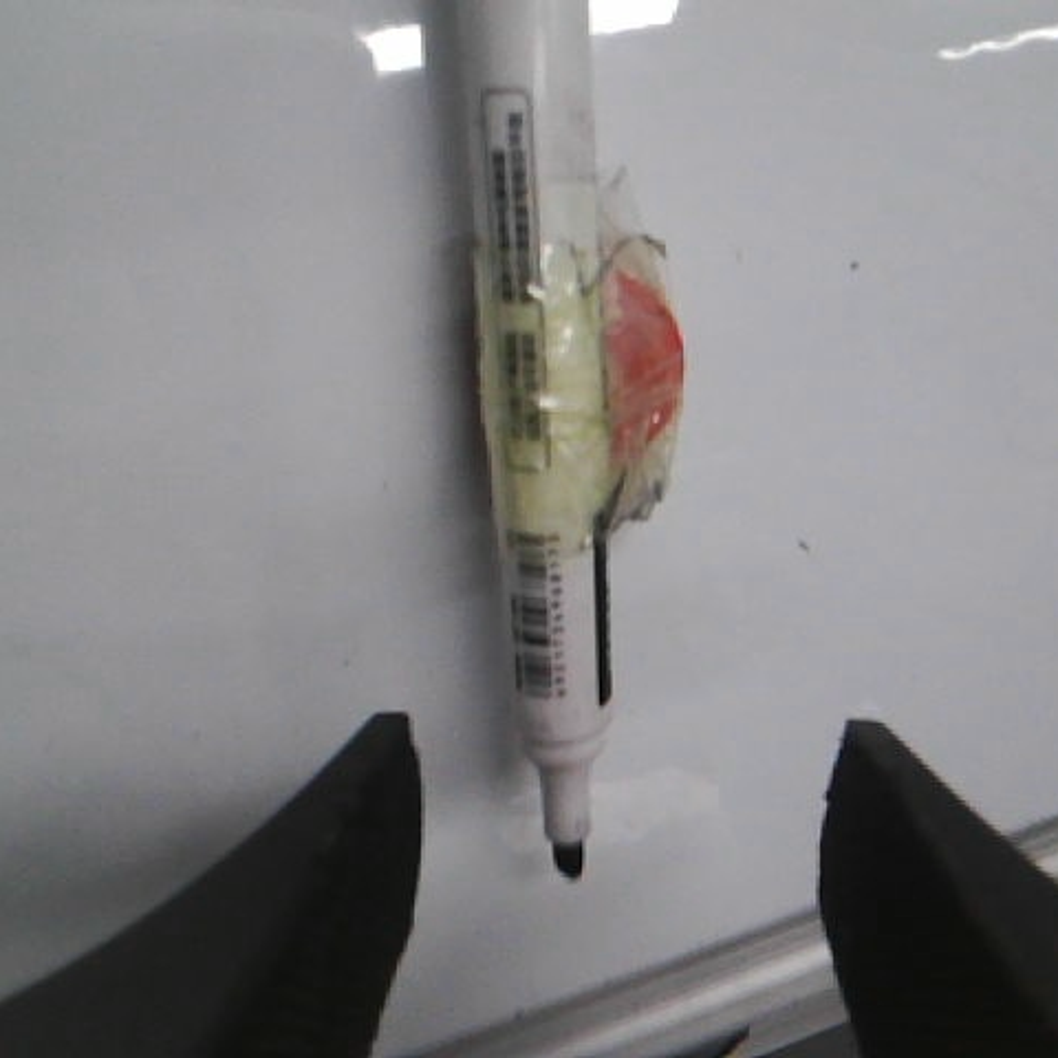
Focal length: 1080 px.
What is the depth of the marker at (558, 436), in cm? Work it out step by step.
True span ≈ 1.5 cm
Edge pixels: (489, 441), (610, 434)
Span in pixels = sqrt((610 - 489)^2 + (441 - 434)^2) = 121 px
Distance = focal length * true span / span in pixels = 1080 * 1.5 / 121 = 13.4 cm
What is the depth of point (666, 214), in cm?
15.3
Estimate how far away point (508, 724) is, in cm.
17.4
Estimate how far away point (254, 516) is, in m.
0.150
